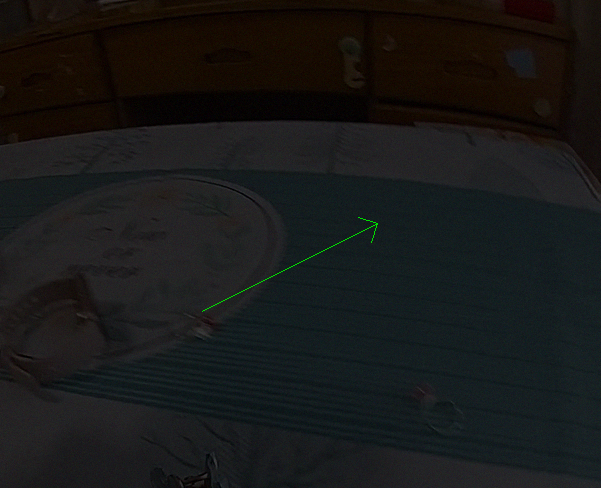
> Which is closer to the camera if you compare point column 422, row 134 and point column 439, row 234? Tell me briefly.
I'd say point column 439, row 234.
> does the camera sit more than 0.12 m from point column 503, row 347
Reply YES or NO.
YES
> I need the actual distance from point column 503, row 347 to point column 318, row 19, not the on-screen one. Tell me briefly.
Approximately 0.762 m.
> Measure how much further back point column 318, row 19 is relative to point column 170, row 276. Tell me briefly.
My estimate is 0.589 m.
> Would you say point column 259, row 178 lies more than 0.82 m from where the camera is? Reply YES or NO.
NO
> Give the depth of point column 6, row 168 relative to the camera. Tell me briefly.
It's roughly 0.426 m from the lens.
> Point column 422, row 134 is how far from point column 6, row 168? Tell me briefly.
Straight line: 0.358 m.
